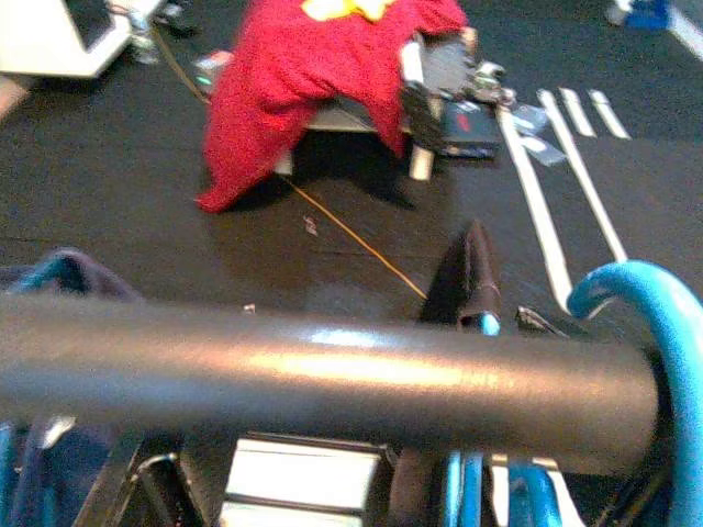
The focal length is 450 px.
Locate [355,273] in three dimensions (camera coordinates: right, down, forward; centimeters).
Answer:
(0.3, 3.7, 103.9)

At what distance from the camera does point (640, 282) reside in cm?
7.1

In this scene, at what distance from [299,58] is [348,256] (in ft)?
1.493

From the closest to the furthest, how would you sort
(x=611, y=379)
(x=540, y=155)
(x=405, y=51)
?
(x=611, y=379) < (x=405, y=51) < (x=540, y=155)

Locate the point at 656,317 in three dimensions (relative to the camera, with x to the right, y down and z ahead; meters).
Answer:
(0.043, 0.008, 0.063)

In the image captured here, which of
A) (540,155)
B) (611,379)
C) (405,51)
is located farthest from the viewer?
(540,155)

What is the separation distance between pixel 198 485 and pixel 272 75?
0.995m

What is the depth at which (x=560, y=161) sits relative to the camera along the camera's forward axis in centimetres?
135.8

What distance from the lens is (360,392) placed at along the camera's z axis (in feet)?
0.233

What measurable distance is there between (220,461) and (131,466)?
0.018 m

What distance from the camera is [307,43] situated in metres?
0.961

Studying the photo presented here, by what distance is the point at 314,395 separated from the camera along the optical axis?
0.242 feet

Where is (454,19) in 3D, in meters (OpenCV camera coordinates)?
(0.223, -0.532, 0.986)

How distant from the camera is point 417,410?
6.5 centimetres

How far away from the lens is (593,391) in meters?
0.060

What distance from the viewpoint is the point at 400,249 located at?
42.99 inches

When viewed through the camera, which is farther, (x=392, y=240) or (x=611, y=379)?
(x=392, y=240)

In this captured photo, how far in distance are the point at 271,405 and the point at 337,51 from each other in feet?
3.306

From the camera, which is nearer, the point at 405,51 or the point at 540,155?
the point at 405,51

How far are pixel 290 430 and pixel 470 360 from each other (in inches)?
1.26

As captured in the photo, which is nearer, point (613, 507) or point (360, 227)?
point (613, 507)

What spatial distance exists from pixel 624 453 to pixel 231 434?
2.30 inches

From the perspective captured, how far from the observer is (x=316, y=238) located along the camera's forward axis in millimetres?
1111
